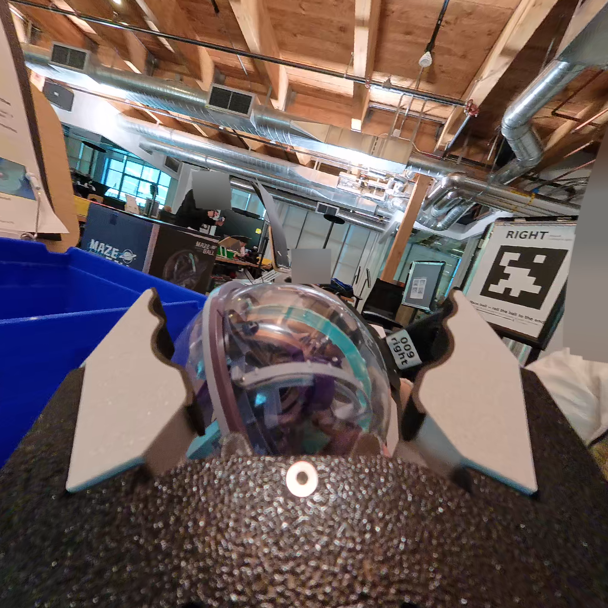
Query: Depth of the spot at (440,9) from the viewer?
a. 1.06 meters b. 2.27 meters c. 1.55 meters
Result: b
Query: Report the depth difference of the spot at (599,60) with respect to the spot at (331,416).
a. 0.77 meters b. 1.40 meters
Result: b
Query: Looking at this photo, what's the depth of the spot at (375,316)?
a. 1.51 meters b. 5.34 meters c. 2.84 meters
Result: a
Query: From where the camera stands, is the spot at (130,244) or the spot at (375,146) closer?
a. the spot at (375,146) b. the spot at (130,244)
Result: b
